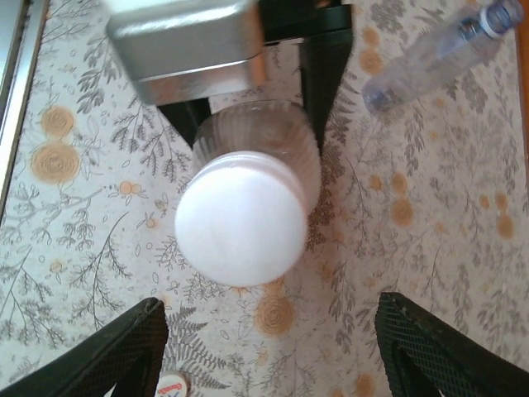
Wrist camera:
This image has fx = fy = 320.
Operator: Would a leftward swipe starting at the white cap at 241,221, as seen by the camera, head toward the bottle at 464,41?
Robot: no
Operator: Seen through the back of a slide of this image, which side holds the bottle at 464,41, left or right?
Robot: left
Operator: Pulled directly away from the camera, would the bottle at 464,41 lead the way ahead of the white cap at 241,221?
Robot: yes
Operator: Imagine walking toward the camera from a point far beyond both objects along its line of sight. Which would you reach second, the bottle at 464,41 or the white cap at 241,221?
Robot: the white cap
